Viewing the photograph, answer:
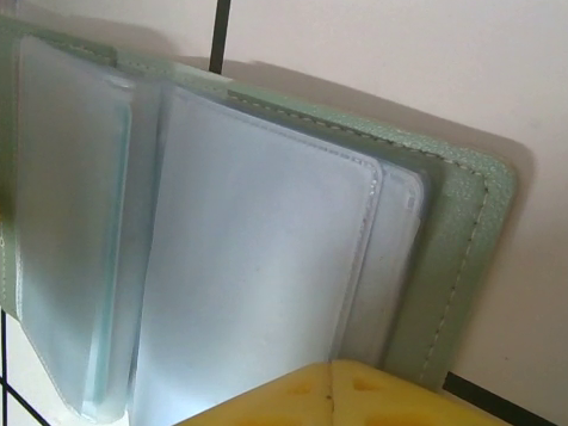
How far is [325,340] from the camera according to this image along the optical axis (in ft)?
0.29

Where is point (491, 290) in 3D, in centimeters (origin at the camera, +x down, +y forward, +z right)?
(1.3, 7.6, 3.5)

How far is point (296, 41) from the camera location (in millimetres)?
93

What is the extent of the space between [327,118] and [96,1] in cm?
8.2

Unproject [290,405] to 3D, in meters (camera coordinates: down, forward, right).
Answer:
(0.030, 0.073, 0.001)

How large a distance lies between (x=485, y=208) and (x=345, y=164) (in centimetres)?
2.4

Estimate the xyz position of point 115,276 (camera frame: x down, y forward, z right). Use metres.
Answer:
(0.015, 0.118, -0.041)

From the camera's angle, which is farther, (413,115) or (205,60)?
(205,60)

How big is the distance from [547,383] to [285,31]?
80 mm

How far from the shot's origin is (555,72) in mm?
66

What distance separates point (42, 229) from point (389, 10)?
0.364 feet

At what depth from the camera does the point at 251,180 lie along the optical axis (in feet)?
0.30

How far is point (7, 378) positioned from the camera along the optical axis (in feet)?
0.67

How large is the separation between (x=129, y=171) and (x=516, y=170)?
8.0cm

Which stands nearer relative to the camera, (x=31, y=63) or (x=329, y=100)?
(x=329, y=100)

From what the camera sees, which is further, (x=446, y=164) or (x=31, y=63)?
(x=31, y=63)

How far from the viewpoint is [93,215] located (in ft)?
0.38

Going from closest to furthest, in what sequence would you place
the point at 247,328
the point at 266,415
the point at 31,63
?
the point at 266,415
the point at 247,328
the point at 31,63

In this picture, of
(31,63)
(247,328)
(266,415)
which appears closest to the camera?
(266,415)

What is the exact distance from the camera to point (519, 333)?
74mm

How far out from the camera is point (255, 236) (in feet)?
0.31

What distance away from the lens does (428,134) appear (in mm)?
79

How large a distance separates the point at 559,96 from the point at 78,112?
10.2 centimetres
